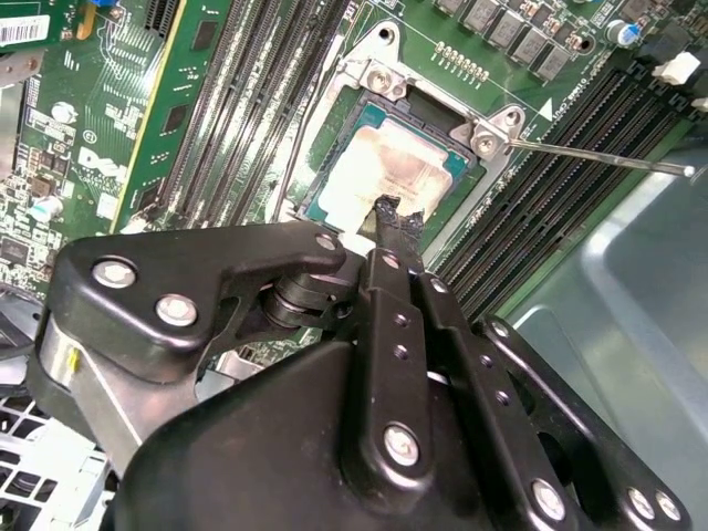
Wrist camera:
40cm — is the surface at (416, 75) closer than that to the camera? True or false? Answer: True.
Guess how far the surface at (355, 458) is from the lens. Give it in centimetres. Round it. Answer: Maybe 6cm.
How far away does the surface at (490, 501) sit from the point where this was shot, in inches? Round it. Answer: Maybe 3in.
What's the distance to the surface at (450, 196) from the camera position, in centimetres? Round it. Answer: Roughly 18cm from the viewpoint.
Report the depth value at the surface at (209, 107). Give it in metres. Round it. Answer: Roughly 0.16m.
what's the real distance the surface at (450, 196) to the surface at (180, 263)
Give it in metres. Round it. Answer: Somewhere around 0.13m.
